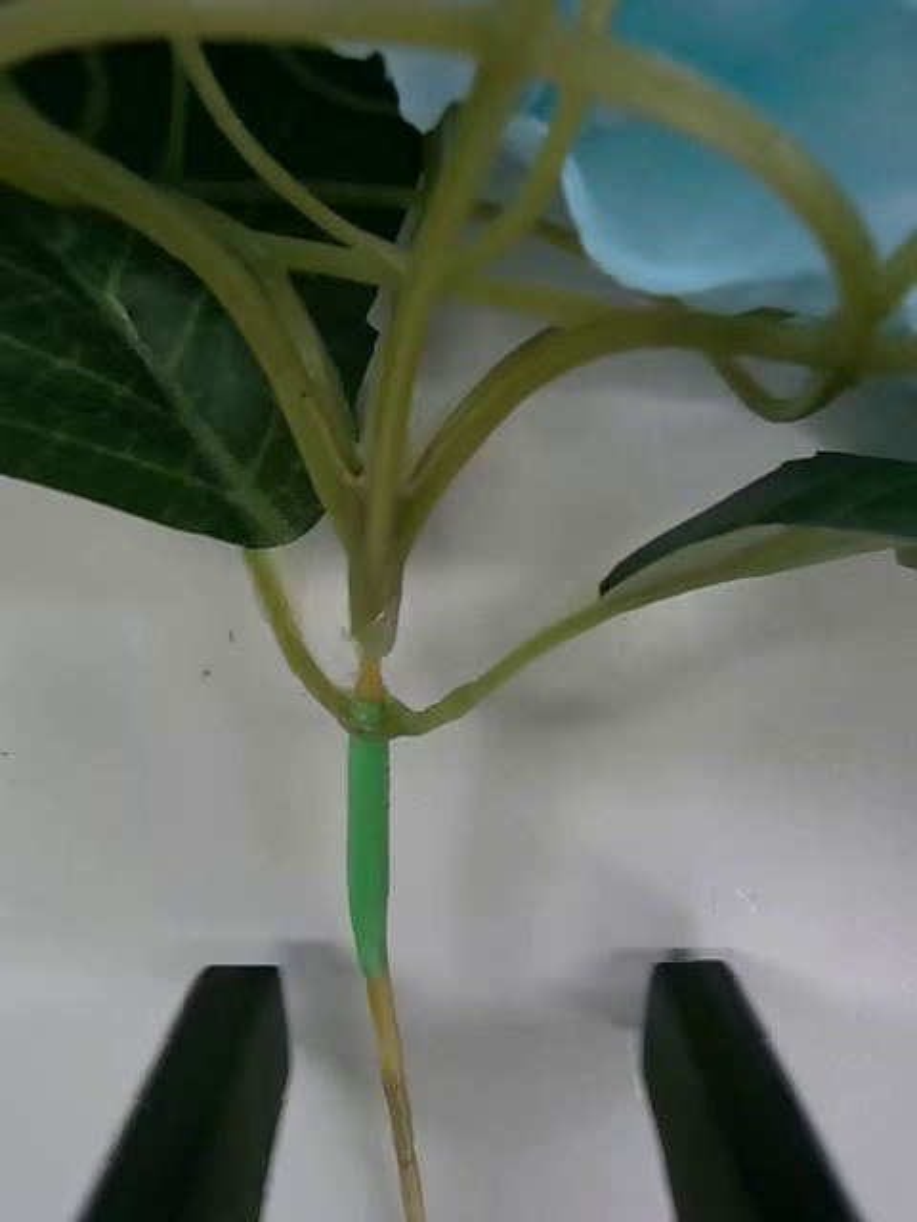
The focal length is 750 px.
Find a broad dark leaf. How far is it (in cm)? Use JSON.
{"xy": [822, 506], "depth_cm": 7.5}
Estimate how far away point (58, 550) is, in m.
0.09
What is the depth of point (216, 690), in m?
0.10
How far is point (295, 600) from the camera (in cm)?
9.1
